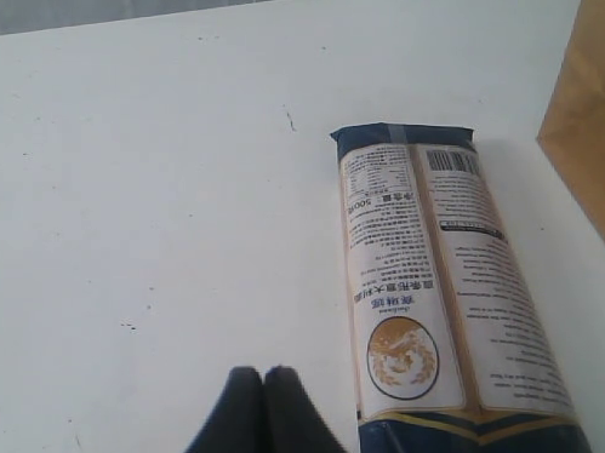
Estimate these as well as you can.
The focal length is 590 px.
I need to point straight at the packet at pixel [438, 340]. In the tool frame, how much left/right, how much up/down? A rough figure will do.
It's 8 centimeters to the right and 5 centimeters down.
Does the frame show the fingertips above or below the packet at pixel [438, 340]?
In the frame, the fingertips are below the packet at pixel [438, 340].
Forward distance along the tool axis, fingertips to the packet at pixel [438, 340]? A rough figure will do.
About 12 centimeters along the axis.
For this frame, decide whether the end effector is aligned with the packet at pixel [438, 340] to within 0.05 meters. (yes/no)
no
